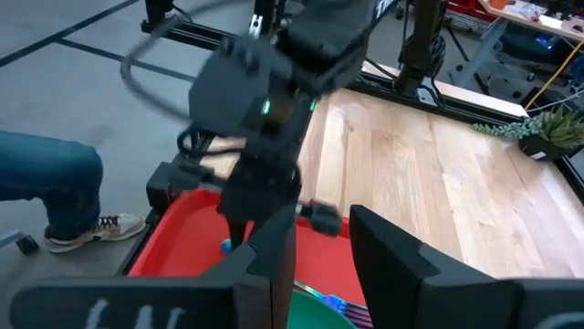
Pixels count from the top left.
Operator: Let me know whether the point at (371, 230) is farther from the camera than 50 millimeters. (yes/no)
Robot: Yes.
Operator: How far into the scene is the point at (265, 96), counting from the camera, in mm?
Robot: Around 207 millimeters.
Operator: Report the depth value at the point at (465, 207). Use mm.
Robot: Around 500 millimeters.
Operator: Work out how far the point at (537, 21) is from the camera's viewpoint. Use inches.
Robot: Around 79.2 inches.
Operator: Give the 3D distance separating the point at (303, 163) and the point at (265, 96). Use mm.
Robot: Around 293 millimeters.
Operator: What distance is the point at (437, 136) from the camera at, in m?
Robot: Around 0.633 meters.
